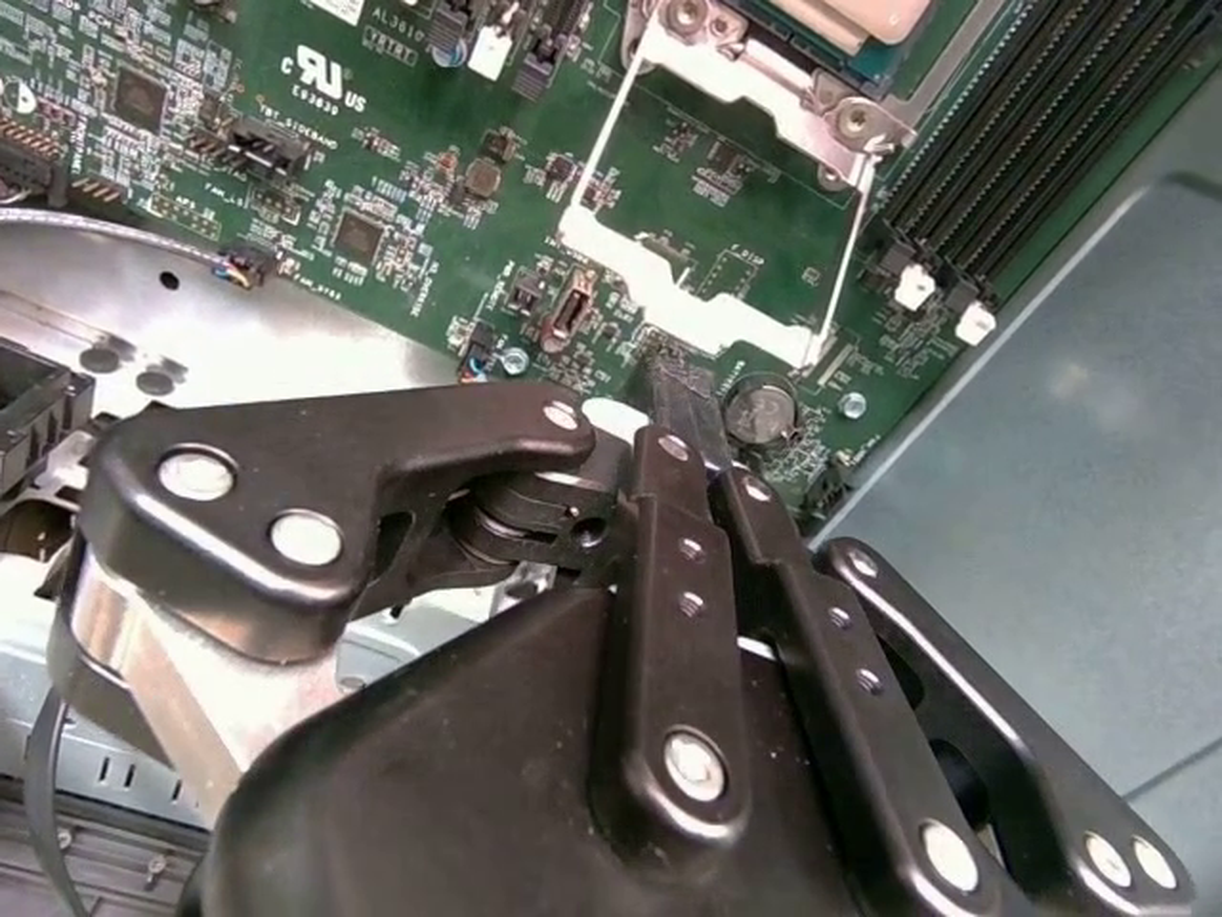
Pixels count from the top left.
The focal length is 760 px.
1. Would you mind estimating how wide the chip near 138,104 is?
A grasp on the chip near 138,104 requires a jaw opening of about 11 millimetres.
